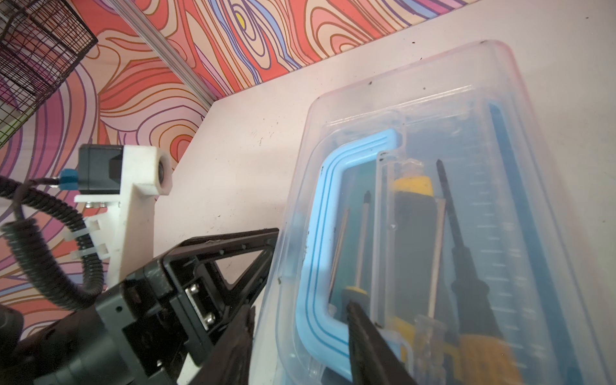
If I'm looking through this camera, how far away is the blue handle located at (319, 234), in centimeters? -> 13.9 centimeters
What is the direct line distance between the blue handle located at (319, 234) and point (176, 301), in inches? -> 3.6 inches
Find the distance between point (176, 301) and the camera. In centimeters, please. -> 12.2 centimeters
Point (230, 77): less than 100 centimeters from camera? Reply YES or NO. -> YES
